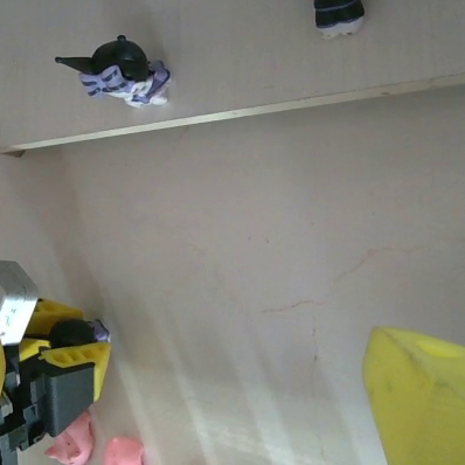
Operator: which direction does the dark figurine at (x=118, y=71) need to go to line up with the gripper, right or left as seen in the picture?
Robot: right
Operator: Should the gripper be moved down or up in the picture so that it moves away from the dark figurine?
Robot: down
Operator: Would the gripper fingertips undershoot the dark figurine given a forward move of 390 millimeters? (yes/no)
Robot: no
